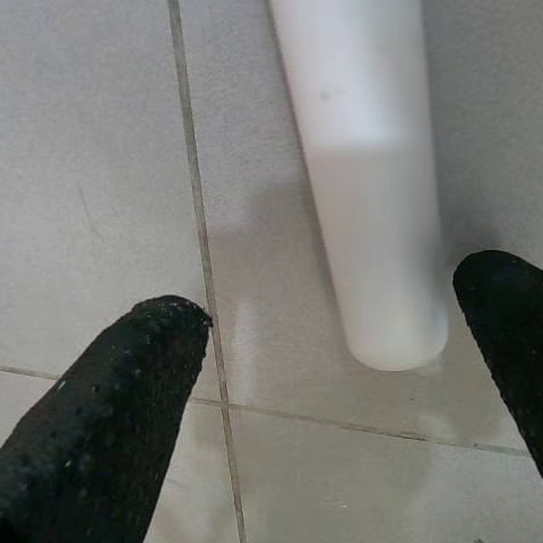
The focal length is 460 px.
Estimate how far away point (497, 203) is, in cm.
10.6
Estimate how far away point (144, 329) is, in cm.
7.8
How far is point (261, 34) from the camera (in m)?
0.11
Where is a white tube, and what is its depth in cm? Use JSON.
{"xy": [353, 53], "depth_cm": 8.4}
